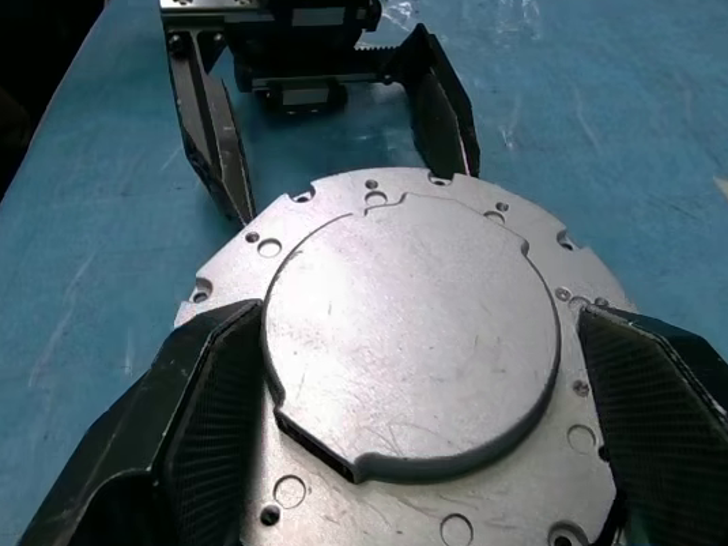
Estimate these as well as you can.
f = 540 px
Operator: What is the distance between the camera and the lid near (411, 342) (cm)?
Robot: Depth: 9.6 cm.
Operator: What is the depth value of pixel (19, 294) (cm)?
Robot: The depth is 17.8 cm.
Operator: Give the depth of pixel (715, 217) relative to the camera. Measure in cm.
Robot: Its depth is about 18.4 cm.
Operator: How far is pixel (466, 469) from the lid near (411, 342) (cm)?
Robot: That's roughly 2.3 cm.
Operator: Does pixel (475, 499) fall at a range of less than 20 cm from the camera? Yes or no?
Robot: yes
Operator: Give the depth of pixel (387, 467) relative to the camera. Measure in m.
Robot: It's roughly 0.085 m from the lens.
